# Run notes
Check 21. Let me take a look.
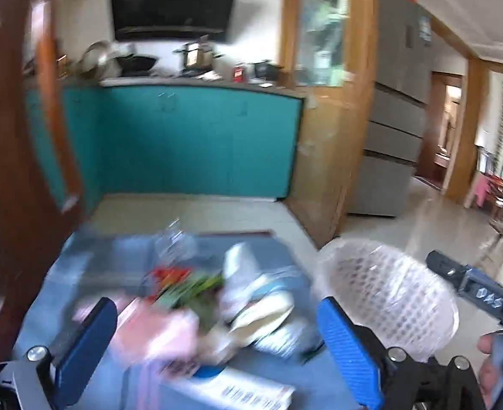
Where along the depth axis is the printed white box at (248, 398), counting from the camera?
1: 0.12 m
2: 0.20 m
2: 0.20 m
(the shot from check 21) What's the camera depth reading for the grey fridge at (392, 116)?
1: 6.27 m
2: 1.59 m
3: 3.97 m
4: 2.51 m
2: 1.59 m
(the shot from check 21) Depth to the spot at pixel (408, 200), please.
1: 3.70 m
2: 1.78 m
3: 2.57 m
3: 2.57 m
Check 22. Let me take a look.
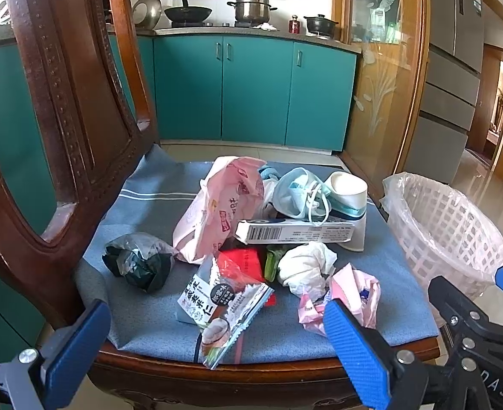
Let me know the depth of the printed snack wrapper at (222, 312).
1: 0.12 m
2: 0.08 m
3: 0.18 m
3: 0.18 m
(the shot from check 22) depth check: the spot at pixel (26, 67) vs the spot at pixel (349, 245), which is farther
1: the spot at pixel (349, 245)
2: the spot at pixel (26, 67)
1: the spot at pixel (349, 245)
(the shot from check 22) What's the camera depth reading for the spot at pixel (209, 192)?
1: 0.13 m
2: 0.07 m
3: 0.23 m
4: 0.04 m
3: 0.23 m
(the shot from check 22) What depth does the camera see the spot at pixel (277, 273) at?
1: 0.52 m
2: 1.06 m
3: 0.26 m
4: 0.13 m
3: 0.26 m
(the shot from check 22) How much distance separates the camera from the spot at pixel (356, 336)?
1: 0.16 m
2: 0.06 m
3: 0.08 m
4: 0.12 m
3: 0.08 m
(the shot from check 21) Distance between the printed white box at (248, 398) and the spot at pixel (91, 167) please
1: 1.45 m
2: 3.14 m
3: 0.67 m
1: 1.45 m
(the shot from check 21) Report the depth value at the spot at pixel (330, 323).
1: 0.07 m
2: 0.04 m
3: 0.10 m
3: 0.10 m
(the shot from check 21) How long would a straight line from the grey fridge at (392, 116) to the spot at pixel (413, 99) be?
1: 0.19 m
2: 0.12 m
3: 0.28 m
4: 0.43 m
3: 0.28 m
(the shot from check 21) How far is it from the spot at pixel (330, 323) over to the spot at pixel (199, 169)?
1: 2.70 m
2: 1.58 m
2: 1.58 m
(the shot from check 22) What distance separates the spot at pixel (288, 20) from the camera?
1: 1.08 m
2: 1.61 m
2: 1.61 m
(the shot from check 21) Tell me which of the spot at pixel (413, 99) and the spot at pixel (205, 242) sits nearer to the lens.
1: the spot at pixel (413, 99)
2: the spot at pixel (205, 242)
2: the spot at pixel (205, 242)
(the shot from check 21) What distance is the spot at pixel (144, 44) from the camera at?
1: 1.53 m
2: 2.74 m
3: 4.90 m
1: 1.53 m
